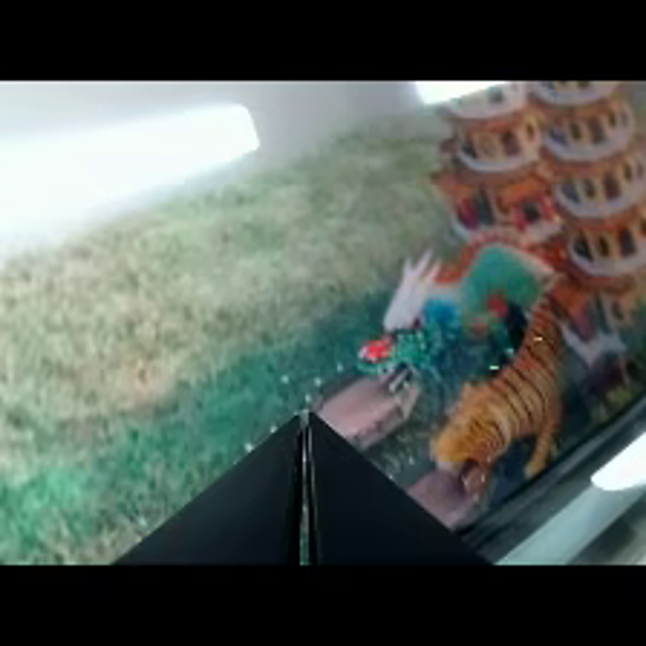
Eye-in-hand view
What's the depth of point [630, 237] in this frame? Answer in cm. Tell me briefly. The estimated depth of point [630, 237] from the camera is 65.2 cm.
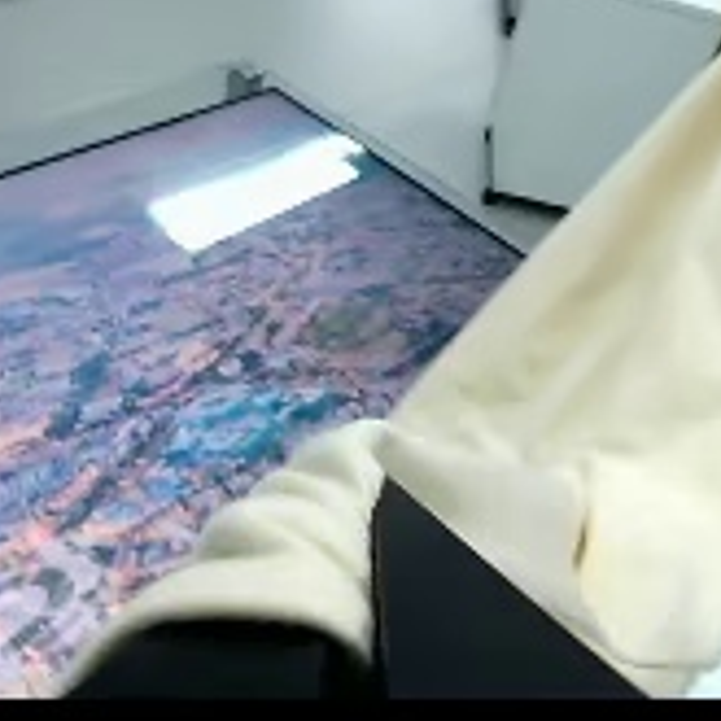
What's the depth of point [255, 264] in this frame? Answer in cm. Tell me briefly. The estimated depth of point [255, 264] from the camera is 118.8 cm.
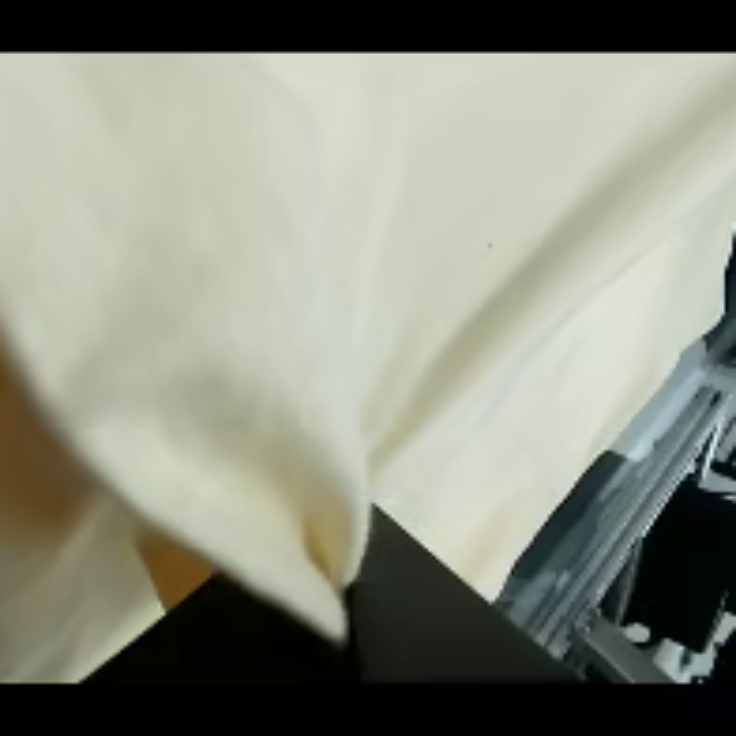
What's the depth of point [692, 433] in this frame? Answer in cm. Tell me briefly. The estimated depth of point [692, 433] from the camera is 83.4 cm.
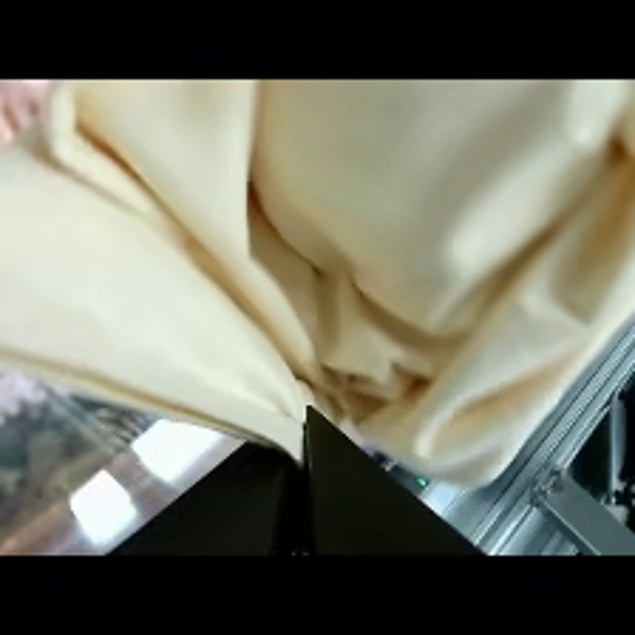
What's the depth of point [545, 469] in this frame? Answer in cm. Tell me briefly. The estimated depth of point [545, 469] from the camera is 51.5 cm.
